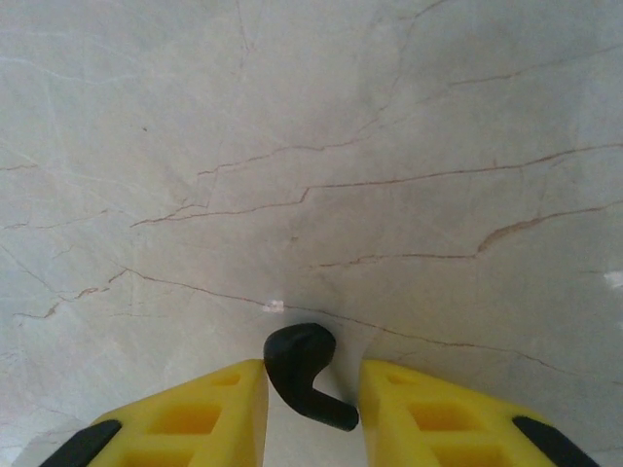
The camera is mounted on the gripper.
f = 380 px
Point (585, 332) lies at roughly 6.9 centimeters from the camera.
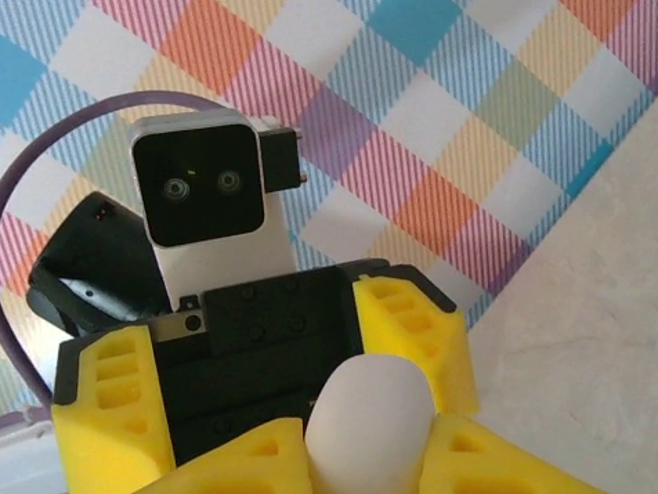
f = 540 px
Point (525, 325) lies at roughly 61.4 centimeters from the camera.
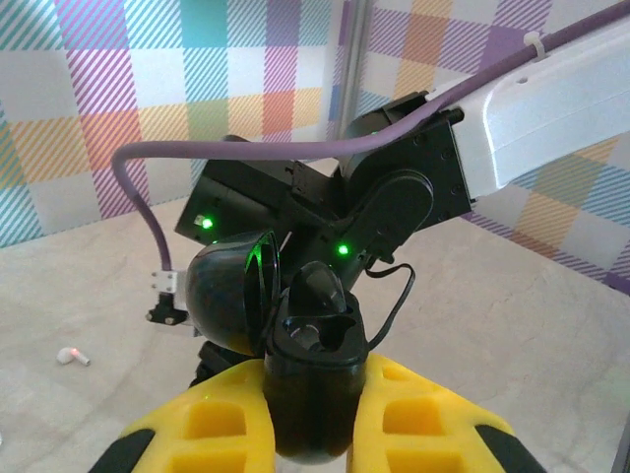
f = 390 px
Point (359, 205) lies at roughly 21.4 centimeters from the camera.
